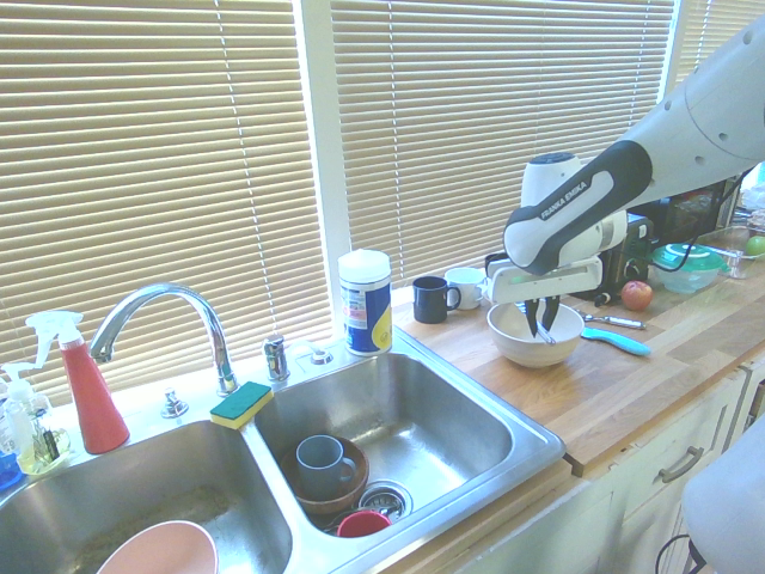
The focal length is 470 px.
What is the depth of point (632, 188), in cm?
48.9
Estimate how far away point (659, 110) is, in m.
0.475
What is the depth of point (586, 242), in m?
0.643
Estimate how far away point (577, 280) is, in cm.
82.8
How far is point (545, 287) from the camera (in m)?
0.831
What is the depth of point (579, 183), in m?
0.541
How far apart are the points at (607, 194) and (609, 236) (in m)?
0.161
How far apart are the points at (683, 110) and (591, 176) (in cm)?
10.3
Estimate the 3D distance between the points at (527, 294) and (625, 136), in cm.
37.9
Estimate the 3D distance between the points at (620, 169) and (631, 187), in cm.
2.2
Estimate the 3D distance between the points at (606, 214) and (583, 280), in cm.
32.0
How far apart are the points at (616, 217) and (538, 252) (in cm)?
12.8
